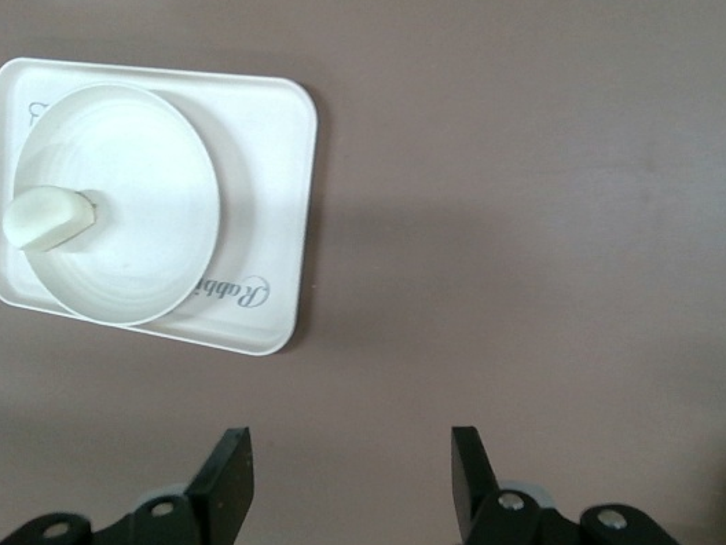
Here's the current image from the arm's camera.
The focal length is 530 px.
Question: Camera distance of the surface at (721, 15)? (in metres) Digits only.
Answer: 0.331

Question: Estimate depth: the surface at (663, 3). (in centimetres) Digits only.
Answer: 33.9

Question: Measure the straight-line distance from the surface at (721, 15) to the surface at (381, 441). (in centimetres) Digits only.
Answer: 38.7

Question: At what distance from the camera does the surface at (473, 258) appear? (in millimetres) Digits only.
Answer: 393

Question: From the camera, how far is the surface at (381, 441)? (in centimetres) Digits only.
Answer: 42.9

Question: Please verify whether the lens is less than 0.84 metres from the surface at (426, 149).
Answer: Yep

